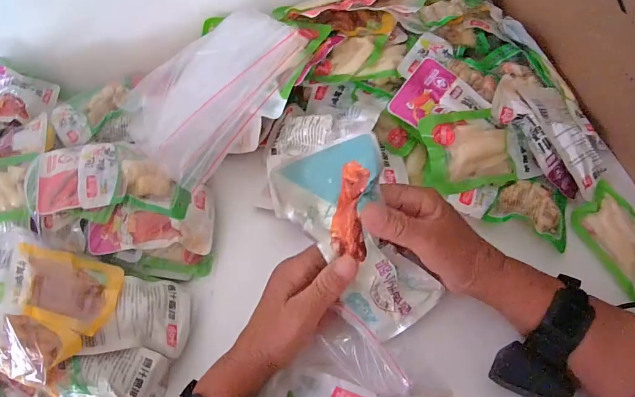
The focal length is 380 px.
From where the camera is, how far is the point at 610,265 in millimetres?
276

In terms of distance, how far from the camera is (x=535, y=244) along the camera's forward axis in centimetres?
30.8

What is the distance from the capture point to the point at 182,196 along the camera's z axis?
0.377 meters

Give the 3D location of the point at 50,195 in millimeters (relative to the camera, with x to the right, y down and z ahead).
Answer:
(-273, -14, 317)

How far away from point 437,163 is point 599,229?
0.594ft

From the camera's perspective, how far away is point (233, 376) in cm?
25.4

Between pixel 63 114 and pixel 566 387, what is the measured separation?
0.618 m

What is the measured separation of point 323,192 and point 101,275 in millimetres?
224

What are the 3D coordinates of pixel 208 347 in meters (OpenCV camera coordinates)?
(-0.109, 0.146, 0.342)

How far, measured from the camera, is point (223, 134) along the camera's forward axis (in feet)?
1.268

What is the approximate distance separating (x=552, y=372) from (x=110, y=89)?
1.854 ft

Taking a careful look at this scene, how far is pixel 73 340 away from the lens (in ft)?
0.818

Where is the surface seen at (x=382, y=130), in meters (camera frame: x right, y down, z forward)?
(0.071, -0.076, 0.408)

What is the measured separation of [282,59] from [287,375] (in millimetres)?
321

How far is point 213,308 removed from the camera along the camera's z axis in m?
0.360

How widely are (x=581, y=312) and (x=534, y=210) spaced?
11.4 centimetres

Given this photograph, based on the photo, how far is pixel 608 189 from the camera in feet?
1.029

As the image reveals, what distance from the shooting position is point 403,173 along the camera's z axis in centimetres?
37.3
